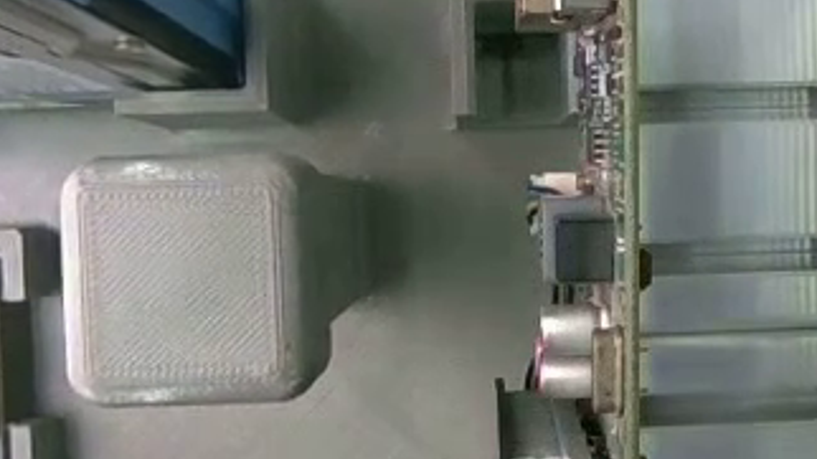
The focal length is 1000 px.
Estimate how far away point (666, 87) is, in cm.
26.3
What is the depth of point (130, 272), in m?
0.114
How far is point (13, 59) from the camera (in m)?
0.175
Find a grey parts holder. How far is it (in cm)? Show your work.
Position in the image: (214, 265)
Edge pixels: (210, 153), (218, 401)
Size in the image = √((218 − 210)² + (401 − 153)²) = 248 px
Real size ≈ 2.9 cm
Depth = focal length × real size ÷ size in the image = 1000 × 2.9 ÷ 248 = 11.7 cm
